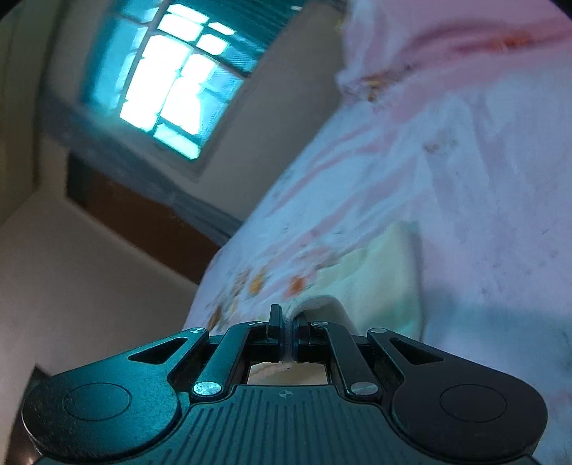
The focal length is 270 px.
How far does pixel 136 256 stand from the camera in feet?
8.32

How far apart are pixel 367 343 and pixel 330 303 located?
1.94 inches

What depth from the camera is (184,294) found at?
8.750 feet

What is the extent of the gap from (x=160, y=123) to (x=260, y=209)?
1402mm

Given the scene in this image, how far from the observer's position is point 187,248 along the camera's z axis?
2359 mm

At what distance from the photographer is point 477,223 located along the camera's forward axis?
0.17 metres

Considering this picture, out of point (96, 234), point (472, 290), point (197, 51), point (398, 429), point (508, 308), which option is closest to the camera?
point (398, 429)

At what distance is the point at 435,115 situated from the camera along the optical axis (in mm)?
273

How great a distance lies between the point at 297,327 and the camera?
10.0 cm

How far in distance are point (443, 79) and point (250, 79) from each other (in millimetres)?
1440

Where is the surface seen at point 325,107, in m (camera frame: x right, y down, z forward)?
(0.228, -0.820, 1.392)

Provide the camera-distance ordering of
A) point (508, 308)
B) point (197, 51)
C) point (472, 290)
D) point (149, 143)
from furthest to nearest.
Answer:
point (149, 143)
point (197, 51)
point (472, 290)
point (508, 308)

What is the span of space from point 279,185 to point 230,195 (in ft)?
3.52

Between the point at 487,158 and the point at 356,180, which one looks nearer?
the point at 487,158

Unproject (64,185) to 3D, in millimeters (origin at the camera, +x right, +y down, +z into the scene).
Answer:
(-2462, -684, 2099)

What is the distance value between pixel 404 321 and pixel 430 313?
2.2 cm

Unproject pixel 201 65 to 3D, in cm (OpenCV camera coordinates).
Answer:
(-58.1, -123.8, 142.6)

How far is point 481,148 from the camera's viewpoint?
186 mm

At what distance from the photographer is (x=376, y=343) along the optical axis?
0.08 metres

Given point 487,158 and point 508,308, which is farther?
point 487,158

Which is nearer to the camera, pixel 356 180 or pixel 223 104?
pixel 356 180

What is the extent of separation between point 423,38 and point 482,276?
329 mm

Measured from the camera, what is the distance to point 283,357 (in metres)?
0.09
